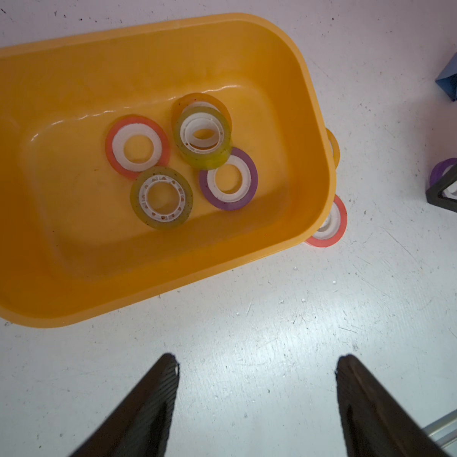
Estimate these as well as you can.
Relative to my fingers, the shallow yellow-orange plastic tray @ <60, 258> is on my left.
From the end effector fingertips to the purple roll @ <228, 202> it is 6.2 in.
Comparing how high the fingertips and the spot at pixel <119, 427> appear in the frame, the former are higher.
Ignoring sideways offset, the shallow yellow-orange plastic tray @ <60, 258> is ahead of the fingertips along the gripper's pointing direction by 4.6 in.
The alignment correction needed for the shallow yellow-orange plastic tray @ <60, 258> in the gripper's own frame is 6.4 in left and 1.2 in down.
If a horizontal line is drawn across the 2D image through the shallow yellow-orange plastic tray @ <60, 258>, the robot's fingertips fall below it.
